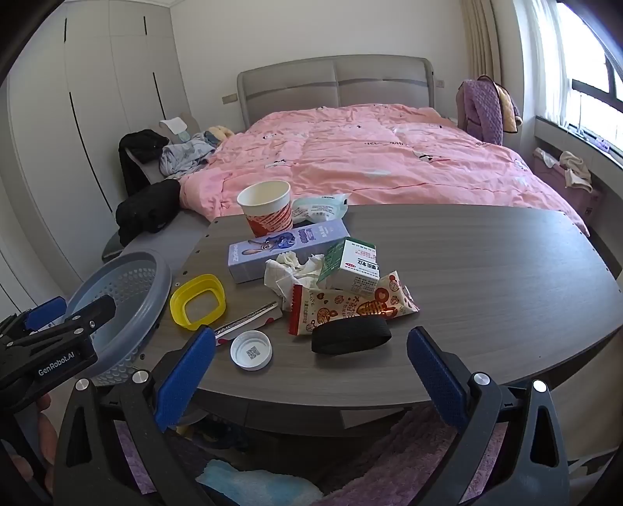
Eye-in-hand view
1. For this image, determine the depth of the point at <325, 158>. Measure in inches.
31.8 inches
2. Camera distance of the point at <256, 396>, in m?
0.184 metres
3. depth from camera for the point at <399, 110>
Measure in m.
1.624 metres
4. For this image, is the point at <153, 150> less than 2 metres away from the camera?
Yes
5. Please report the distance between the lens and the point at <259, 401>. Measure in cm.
18.2 centimetres
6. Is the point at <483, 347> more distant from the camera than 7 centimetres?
Yes
